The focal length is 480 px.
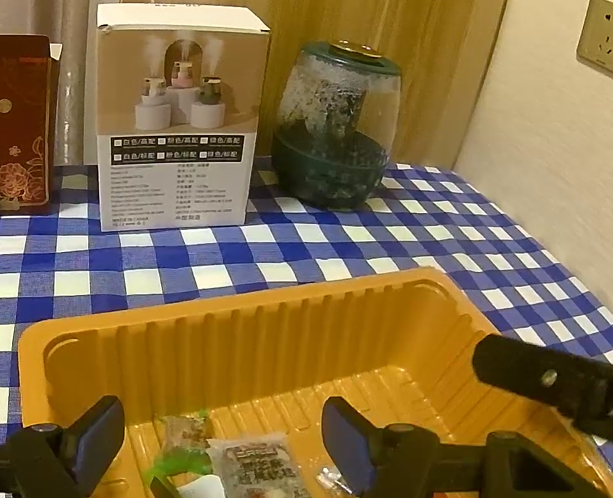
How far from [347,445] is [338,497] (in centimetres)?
14.6

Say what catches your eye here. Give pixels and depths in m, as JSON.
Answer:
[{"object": "snacks", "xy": [260, 477], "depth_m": 0.206}, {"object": "orange tray", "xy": [84, 352], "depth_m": 0.218}]

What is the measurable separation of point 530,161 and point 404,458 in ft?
2.032

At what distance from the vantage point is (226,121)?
37.9 centimetres

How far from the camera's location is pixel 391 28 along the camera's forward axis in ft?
1.805

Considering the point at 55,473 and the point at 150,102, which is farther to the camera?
the point at 150,102

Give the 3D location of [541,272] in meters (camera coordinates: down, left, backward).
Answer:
(0.022, -0.285, -0.528)

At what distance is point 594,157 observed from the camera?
0.514 m

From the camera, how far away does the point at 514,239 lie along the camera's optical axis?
1.902ft

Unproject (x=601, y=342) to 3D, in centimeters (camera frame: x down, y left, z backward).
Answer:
(9.1, -32.5, -44.1)

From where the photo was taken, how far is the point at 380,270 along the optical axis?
1.449ft

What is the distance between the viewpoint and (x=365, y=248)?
0.467 meters

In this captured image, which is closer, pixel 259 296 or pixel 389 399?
pixel 259 296

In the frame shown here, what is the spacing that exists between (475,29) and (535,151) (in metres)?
0.186

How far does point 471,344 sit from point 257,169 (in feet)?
1.107

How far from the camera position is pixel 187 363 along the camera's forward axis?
0.251 meters

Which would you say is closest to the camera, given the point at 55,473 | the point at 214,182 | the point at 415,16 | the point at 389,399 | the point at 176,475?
the point at 55,473

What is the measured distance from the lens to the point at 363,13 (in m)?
0.522
